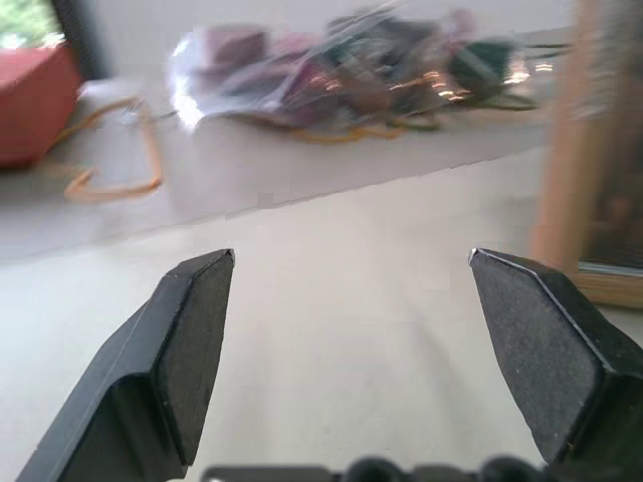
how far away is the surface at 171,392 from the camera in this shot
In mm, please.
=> 63 mm
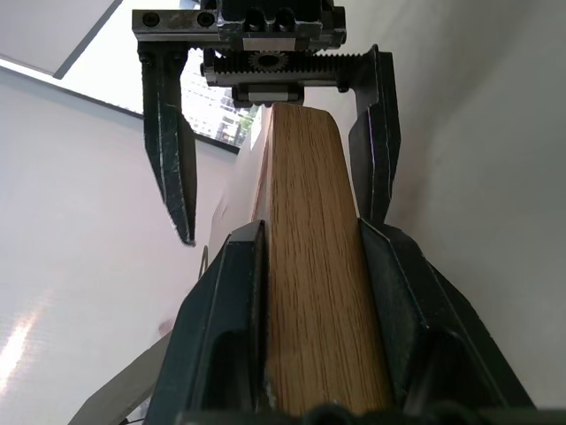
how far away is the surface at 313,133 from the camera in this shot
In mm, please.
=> 115 mm
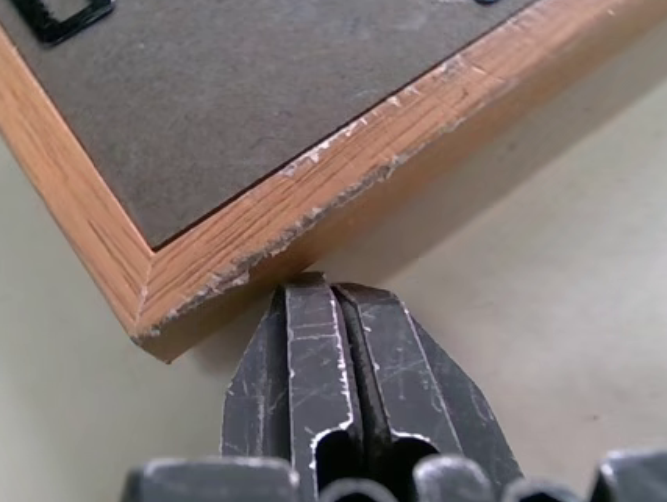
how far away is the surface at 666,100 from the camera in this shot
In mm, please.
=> 124 mm
